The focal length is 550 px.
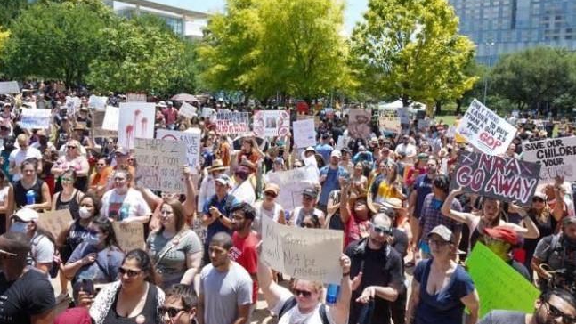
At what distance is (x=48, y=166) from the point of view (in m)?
8.76

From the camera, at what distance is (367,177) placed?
10160mm

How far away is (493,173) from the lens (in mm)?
6745

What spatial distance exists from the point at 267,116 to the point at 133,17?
40.3 meters

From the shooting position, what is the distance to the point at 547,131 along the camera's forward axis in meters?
44.3

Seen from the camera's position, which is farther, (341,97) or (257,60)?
(341,97)

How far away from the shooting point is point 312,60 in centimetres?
3241

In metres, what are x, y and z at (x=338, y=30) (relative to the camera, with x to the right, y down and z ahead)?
(2.98, -7.72, 32.93)

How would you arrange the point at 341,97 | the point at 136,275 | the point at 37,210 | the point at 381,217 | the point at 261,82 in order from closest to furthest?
the point at 136,275 < the point at 381,217 < the point at 37,210 < the point at 261,82 < the point at 341,97

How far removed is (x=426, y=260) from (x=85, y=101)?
101 feet

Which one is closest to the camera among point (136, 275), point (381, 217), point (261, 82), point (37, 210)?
point (136, 275)

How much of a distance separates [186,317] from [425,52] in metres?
33.9

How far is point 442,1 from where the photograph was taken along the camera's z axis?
118 ft

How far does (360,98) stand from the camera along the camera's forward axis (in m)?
71.9

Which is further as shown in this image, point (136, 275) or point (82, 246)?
point (82, 246)

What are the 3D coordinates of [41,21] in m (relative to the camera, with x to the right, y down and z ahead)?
(-19.00, -10.79, 42.75)

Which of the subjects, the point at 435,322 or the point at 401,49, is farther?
the point at 401,49

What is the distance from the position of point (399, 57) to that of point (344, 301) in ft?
109

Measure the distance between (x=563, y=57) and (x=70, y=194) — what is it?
282ft

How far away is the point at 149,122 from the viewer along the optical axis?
9771mm

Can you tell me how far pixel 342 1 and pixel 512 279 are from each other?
30792 millimetres

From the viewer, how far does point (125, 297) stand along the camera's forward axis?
3.90 m

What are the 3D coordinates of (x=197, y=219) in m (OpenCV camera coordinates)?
(-1.17, 0.74, 7.12)
